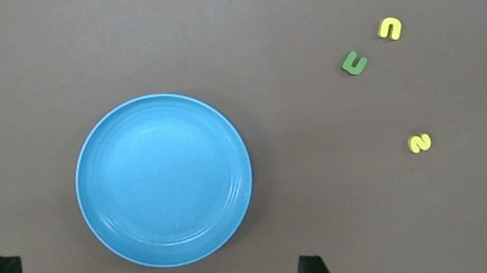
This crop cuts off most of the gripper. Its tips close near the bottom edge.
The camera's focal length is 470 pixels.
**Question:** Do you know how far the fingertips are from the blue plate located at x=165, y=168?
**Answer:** 38.1 cm

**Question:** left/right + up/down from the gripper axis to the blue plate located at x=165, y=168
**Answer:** left by 2.1 cm / down by 6.3 cm

